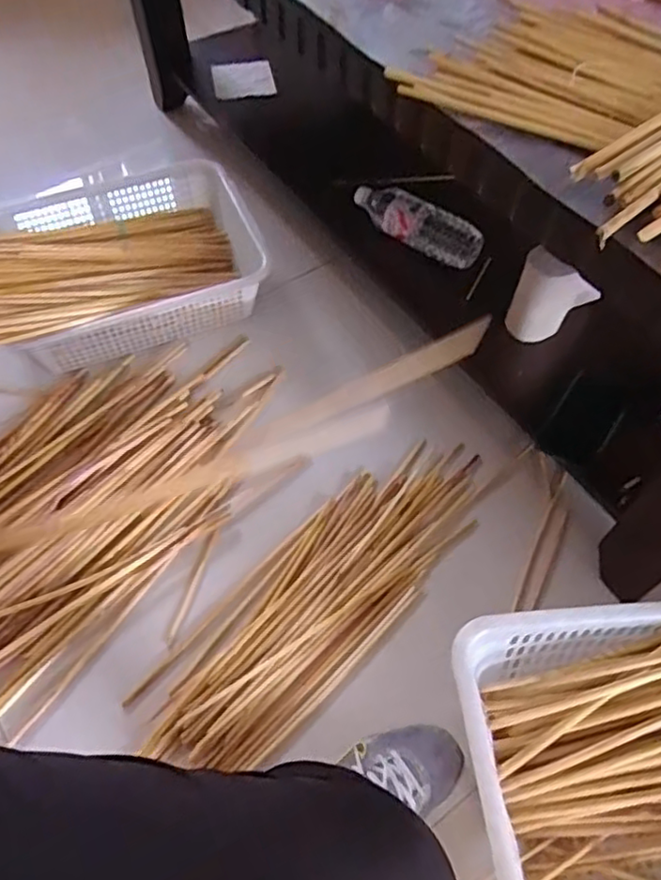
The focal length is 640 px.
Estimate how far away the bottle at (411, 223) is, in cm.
102.8
